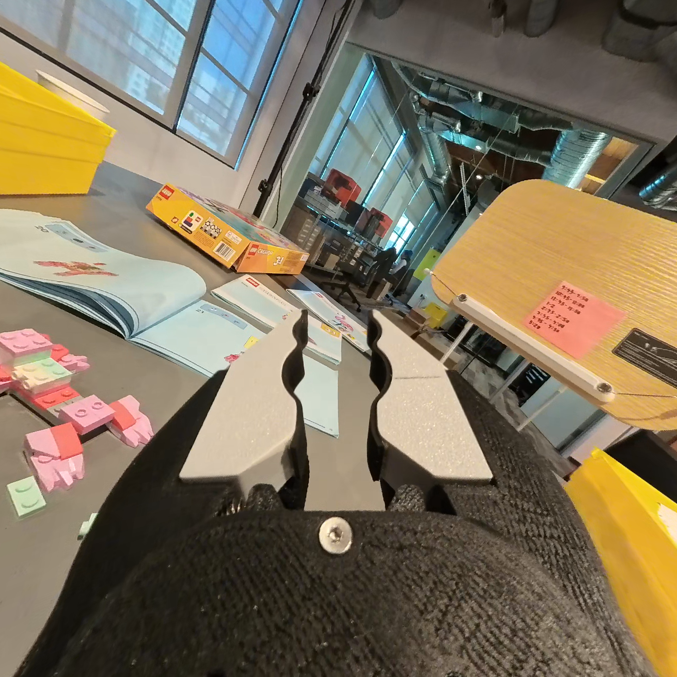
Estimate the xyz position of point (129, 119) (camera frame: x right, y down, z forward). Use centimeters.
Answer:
(-168.6, -176.9, 229.2)

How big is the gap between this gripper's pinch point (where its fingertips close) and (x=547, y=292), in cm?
37.2

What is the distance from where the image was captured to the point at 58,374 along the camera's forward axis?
0.153 metres

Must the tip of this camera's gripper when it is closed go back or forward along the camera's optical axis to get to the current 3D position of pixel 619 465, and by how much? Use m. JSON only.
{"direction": "forward", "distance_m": 0.194}

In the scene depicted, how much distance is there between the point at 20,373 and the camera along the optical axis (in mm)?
144

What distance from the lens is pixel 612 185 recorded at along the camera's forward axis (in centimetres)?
250.1

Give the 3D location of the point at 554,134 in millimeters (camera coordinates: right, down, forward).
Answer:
(2494, -2356, 3274)

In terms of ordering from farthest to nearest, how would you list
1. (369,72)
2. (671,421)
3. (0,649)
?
(369,72)
(671,421)
(0,649)

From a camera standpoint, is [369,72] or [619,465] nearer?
[619,465]

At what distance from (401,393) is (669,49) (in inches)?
124.42

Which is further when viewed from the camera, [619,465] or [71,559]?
[619,465]

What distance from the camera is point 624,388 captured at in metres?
0.327

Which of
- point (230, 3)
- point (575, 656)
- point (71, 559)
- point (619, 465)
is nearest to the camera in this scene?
point (575, 656)

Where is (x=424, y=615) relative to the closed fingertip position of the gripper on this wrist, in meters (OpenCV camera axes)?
(0.013, 0.054, -0.112)

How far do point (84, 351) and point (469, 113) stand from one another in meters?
4.332

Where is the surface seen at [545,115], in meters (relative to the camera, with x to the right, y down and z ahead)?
(2.044, -2.204, 2.803)

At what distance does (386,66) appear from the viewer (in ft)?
12.153

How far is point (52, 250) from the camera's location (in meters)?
0.269

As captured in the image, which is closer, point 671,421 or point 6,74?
point 671,421

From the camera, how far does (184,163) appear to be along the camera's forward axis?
277.6 cm

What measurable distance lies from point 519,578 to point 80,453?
7.16 inches

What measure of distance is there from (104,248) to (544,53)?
3340 mm

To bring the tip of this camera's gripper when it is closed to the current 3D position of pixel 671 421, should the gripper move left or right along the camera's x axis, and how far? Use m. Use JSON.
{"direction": "right", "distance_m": 0.357}

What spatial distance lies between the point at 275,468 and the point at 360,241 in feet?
16.789

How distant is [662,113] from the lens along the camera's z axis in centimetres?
191.1

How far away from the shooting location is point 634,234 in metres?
0.362

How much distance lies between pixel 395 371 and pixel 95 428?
0.161 meters
